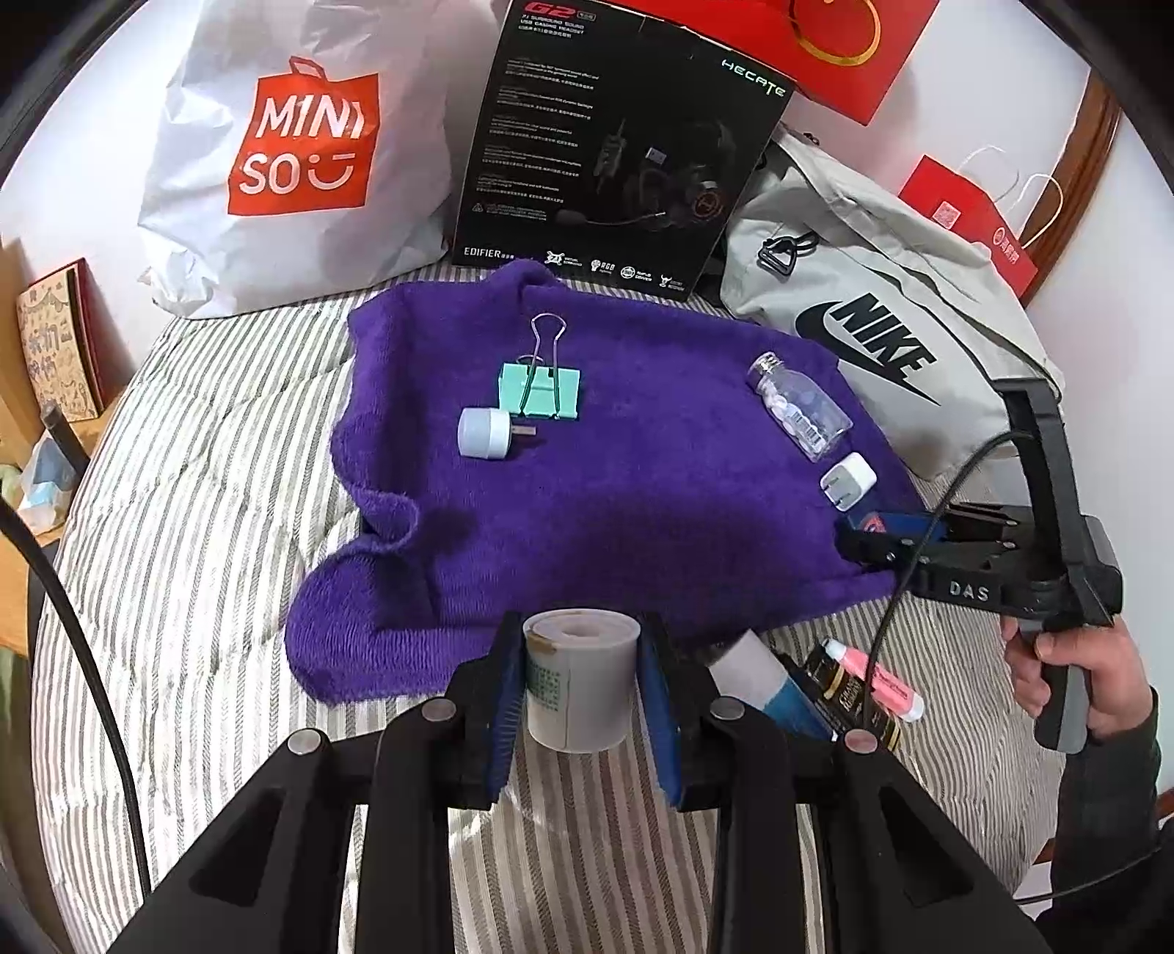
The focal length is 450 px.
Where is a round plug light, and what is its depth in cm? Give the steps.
Location: (485, 434)
Edge pixels: (495, 459), (498, 408)
Span in pixels = sqrt((498 - 495)**2 + (459 - 408)**2) = 51 px
Physical span ~ 2.3 cm
Depth = focal length * physical span / span in pixels = 450 * 2.3 / 51 = 20.3 cm
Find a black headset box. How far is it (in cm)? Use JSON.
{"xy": [610, 147], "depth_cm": 23.9}
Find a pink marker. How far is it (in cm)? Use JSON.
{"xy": [877, 679], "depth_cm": 19.1}
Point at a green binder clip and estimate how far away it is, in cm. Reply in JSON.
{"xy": [541, 386], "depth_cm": 22.7}
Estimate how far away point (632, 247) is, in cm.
31.7
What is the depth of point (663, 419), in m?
0.260
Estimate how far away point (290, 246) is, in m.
0.193
